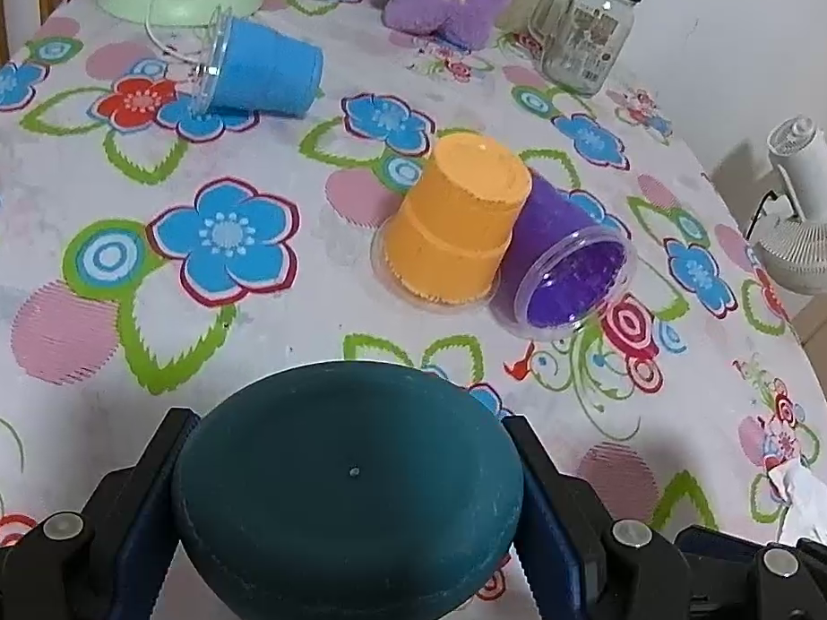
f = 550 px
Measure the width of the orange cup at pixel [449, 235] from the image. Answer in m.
roughly 0.058 m

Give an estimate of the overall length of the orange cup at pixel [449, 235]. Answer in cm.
I'd guess 9.2 cm.

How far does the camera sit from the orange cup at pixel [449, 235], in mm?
About 268 mm.

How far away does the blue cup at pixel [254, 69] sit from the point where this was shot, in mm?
345 mm from the camera.

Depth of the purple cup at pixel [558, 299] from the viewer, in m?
Looks like 0.321 m.

